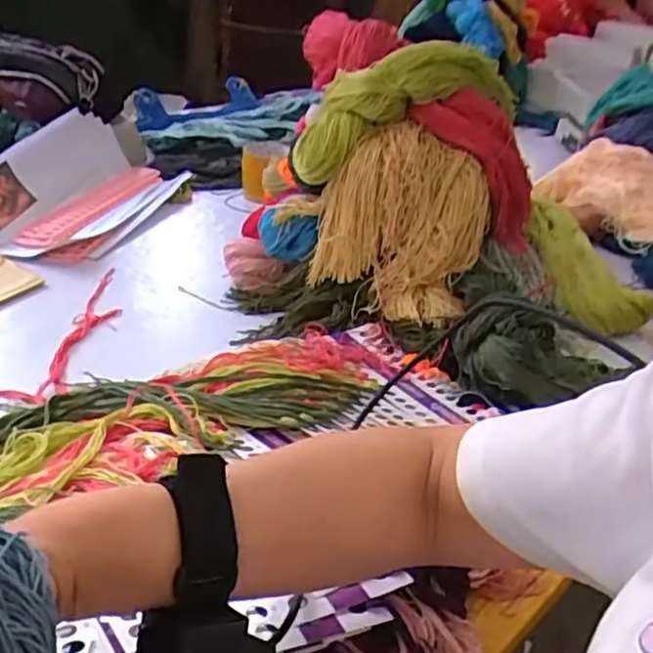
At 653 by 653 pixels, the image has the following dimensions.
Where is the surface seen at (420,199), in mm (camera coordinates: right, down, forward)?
(109, -146, 761)

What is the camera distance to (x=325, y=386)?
60.5cm

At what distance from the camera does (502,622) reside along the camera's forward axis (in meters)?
0.472

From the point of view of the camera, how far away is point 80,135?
110.9cm

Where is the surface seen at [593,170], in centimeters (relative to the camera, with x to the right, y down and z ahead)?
(46.1, -26.9, 114.0)

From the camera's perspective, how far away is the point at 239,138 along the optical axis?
53.45 inches

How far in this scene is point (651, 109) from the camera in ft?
4.102

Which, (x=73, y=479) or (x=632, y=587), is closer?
(x=632, y=587)

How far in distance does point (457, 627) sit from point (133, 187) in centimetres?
93.8

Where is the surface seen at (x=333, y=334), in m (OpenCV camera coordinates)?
(0.008, 0.009, 0.747)

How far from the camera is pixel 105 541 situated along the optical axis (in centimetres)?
25.0

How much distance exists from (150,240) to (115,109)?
1.207ft

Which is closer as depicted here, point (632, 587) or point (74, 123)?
point (632, 587)

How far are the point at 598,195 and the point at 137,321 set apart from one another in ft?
2.525

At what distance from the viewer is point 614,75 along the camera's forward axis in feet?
8.150

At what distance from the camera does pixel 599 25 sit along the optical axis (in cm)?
248.6

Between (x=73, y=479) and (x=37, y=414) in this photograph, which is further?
(x=37, y=414)

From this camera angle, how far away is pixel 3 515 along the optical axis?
1.387ft

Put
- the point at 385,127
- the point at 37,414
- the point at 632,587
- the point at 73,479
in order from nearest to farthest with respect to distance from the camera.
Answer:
the point at 632,587
the point at 73,479
the point at 37,414
the point at 385,127

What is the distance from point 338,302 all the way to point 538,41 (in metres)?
1.835

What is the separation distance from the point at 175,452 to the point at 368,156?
42.9cm

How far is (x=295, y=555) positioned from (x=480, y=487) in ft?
0.302

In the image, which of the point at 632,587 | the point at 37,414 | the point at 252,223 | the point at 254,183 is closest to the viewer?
the point at 632,587
